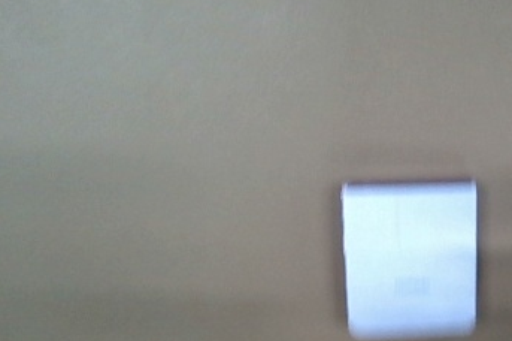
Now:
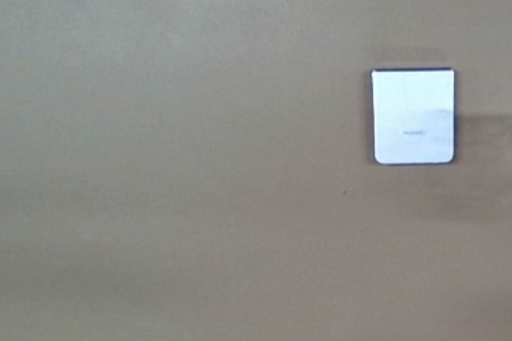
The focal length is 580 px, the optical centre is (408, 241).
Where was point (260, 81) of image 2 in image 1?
[159, 202]
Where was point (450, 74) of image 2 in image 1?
[469, 189]
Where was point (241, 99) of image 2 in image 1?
[129, 230]
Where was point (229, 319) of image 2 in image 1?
out of view
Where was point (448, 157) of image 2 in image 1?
[468, 320]
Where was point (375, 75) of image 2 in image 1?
[347, 193]
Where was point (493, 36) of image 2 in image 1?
out of view
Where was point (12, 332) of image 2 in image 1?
out of view
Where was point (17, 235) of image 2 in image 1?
out of view
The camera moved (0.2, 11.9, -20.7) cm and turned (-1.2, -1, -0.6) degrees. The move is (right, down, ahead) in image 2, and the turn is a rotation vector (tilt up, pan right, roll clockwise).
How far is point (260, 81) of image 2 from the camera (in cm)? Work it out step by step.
In image 1: (159, 202)
Lens distortion: small
Corrected for the turn = (159, 202) rotated by (1.2, 1, 0.6) degrees = (171, 188)
Disparity in y = 188 - 81 = 107 px
Pixels from centre = 188 - 241 = -53 px
Depth = (focal length * move down - pixels from centre * move ahead) / disparity = (580 * 11.9 - (-53) * (-20.7)) / 107 = (6902 - 1097.1) / 107 = 5804.9 / 107 = 54.3 cm
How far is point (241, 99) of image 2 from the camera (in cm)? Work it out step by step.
In image 1: (129, 230)
Lens distortion: small
Corrected for the turn = (129, 230) rotated by (1.2, 1, 0.6) degrees = (141, 215)
Disparity in y = 215 - 99 = 116 px
Pixels from centre = 215 - 241 = -26 px
Depth = (focal length * move down - pixels from centre * move ahead) / disparity = (580 * 11.9 - (-26) * (-20.7)) / 116 = (6902 - 538.2) / 116 = 6363.8 / 116 = 54.9 cm
